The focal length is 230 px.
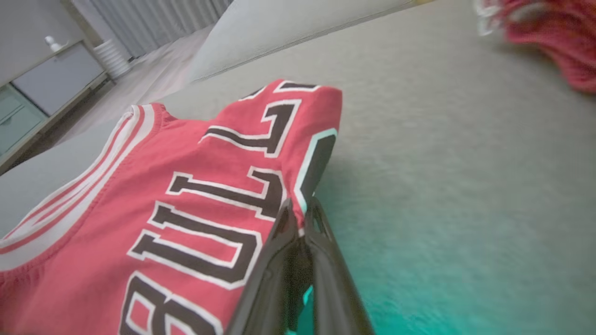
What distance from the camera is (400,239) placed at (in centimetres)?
10.4

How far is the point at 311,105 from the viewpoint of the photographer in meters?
0.099

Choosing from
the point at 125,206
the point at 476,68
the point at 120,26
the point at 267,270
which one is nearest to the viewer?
the point at 267,270

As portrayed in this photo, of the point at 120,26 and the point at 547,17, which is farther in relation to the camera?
the point at 120,26

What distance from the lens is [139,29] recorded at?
9.800 ft

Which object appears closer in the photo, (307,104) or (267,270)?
(267,270)

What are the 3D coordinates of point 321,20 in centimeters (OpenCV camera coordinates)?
(4.6, -33.8, 46.1)

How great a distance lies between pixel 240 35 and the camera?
533 mm

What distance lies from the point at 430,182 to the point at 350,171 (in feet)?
0.135

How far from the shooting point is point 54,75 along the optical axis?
71.66 inches

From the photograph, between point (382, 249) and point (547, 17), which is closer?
point (382, 249)

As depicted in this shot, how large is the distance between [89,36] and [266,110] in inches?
144.00

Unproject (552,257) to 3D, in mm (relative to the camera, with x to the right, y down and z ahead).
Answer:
(99, 28, 84)

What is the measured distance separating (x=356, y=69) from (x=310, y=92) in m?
0.128

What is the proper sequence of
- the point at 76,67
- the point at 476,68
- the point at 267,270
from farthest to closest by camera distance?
the point at 76,67
the point at 476,68
the point at 267,270

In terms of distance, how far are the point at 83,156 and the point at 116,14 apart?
397.0 centimetres

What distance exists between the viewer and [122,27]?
2.951 m

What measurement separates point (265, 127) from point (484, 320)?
118mm

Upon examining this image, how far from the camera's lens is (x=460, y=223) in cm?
10.1

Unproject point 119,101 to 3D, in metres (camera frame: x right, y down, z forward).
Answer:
(-1.520, -0.723, 1.915)

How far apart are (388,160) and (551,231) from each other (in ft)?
0.243

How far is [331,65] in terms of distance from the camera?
223 mm

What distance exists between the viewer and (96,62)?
2.265m
